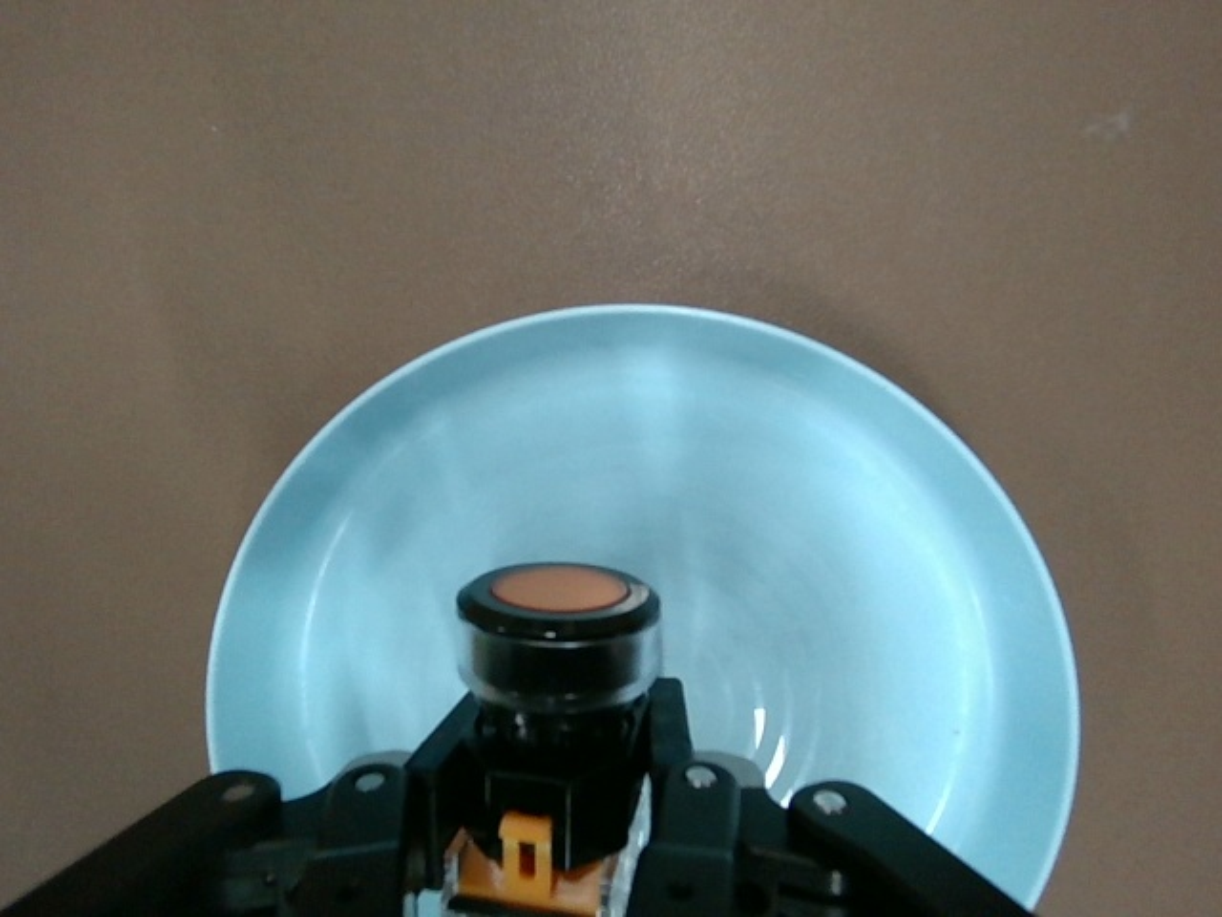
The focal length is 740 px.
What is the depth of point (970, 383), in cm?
16.5
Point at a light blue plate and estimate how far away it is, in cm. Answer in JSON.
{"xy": [863, 631], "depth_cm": 16.8}
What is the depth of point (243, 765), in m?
0.167
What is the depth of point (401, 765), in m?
0.119
